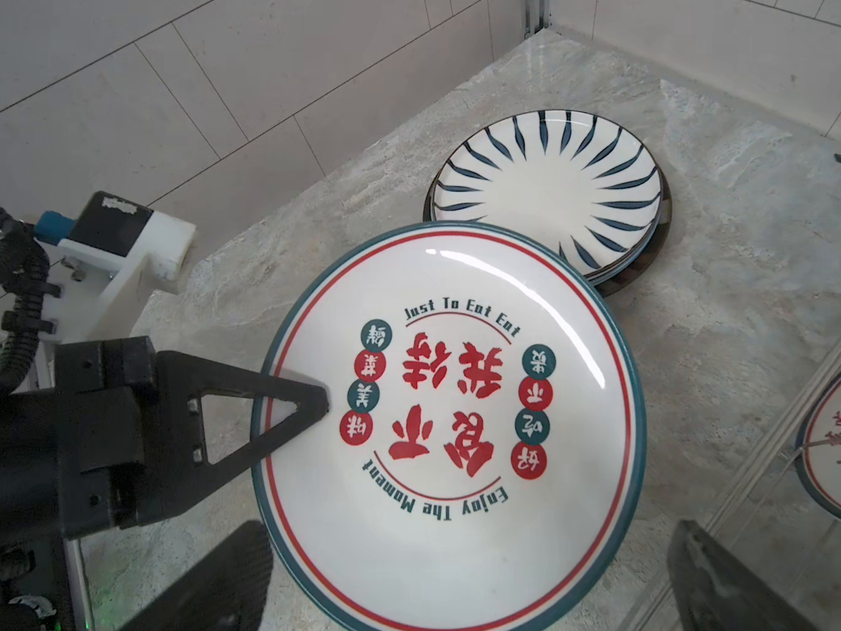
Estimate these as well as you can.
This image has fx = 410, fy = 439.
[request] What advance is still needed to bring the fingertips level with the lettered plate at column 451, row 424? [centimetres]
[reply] 11 cm
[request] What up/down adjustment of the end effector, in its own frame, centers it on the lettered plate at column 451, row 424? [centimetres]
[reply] down by 6 cm
